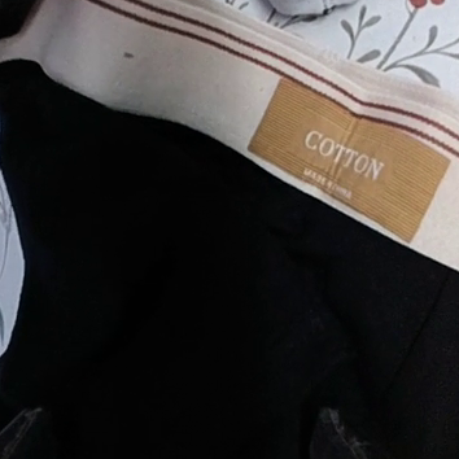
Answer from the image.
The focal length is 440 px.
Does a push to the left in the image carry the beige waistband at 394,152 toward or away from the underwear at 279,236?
toward
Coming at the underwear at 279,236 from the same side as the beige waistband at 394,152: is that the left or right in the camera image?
right
